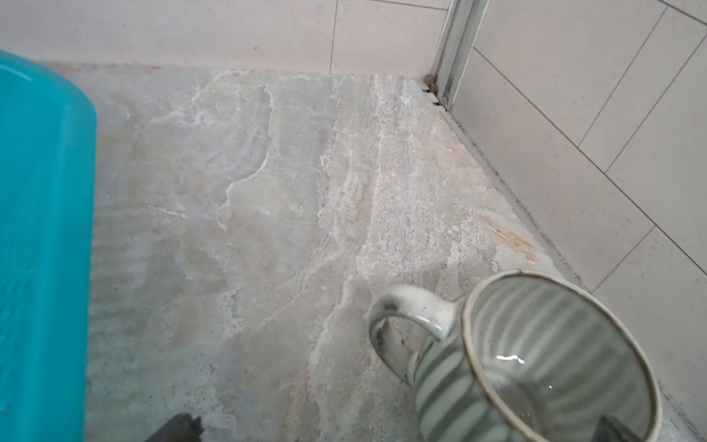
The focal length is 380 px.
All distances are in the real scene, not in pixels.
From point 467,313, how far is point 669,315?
0.746ft

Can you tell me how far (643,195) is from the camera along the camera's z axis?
0.280m

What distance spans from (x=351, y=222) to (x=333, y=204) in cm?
2.2

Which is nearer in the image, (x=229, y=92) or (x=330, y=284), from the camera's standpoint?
(x=330, y=284)

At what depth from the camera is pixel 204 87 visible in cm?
38.6

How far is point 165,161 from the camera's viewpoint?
308 millimetres

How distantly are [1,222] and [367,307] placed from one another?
193 millimetres

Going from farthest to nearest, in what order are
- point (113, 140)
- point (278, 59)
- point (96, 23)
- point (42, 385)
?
point (278, 59), point (96, 23), point (113, 140), point (42, 385)

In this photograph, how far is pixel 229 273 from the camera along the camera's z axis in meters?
0.248

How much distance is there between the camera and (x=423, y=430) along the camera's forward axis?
17.1cm

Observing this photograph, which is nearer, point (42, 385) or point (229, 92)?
point (42, 385)

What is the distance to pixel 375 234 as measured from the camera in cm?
28.7

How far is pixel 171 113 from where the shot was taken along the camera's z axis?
34.9 centimetres

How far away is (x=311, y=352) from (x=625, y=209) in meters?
0.271

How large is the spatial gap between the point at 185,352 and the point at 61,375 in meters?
0.106

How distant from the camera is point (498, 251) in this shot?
29.5 cm

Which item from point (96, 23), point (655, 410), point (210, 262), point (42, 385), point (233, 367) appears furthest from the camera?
point (96, 23)

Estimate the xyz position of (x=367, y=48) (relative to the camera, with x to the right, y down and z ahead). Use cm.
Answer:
(2.0, -19.9, 47.3)

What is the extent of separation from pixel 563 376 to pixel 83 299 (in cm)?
21.4

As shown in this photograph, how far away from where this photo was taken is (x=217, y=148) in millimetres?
326

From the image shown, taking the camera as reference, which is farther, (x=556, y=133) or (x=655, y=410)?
(x=556, y=133)

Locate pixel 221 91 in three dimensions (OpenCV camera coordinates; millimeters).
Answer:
(-124, -117, 386)

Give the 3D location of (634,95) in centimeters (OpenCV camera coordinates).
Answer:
(22.4, -9.3, 27.8)
